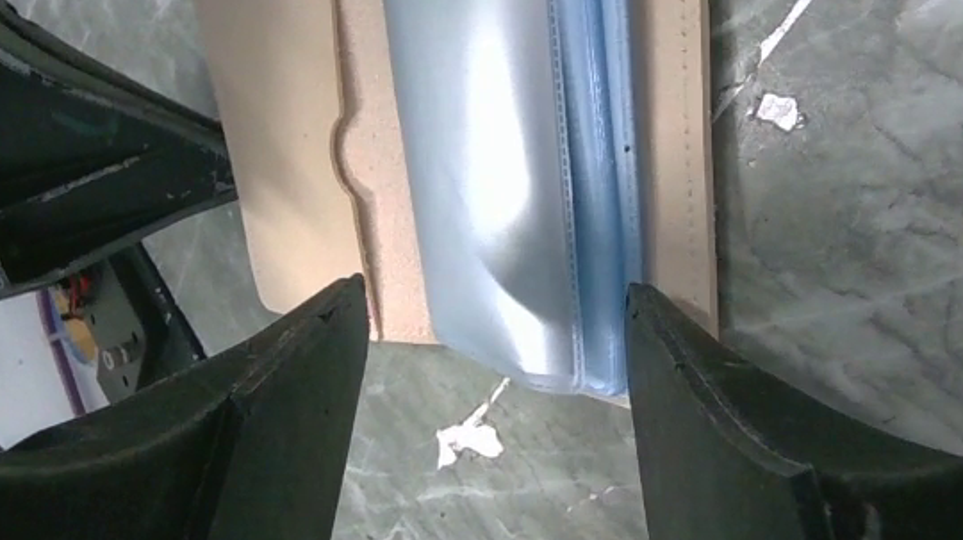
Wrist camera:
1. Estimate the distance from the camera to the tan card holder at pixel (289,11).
0.202 m
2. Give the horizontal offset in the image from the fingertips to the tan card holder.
0.055 m to the left
